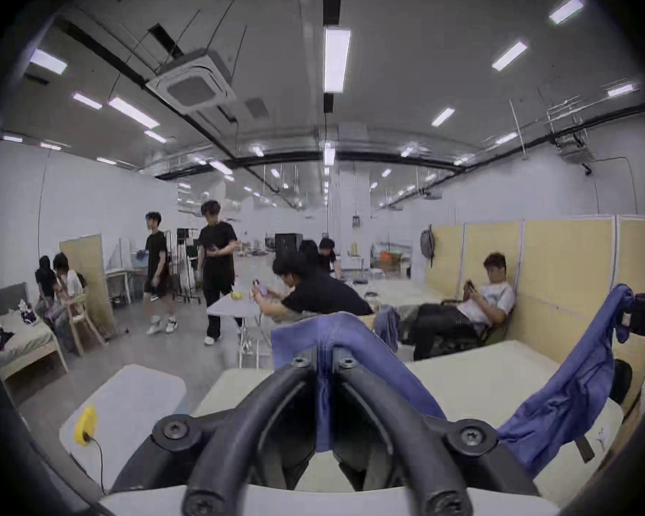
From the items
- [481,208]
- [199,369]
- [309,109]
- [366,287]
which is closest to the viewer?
[199,369]

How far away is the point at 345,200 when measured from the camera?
21.342 ft

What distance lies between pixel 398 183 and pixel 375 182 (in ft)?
3.00

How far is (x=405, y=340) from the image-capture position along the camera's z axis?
1991 millimetres

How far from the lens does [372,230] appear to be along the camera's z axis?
22.950 ft

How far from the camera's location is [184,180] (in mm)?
6454

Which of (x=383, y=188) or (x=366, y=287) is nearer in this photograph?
(x=366, y=287)

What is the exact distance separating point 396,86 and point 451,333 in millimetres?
5947

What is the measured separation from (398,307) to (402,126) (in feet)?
23.17

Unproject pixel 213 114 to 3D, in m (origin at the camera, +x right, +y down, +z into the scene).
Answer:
(-3.525, -4.578, 4.926)

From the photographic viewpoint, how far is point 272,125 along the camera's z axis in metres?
6.07

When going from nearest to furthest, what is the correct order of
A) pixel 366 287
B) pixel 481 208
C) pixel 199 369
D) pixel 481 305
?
pixel 481 305
pixel 199 369
pixel 366 287
pixel 481 208

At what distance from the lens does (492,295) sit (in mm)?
1333

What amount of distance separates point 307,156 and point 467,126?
5.91m

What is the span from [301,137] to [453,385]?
260.63 inches

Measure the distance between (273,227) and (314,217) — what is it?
1.52 metres

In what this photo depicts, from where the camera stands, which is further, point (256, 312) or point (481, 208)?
point (481, 208)

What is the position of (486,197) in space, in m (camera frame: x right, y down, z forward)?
(6.195, -2.318, 5.949)

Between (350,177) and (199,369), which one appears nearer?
(199,369)

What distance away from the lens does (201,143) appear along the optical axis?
596.2 cm

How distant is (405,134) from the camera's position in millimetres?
6614

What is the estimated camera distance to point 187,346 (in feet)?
6.51

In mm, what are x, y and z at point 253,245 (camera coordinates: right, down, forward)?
(-2572, -468, 7447)
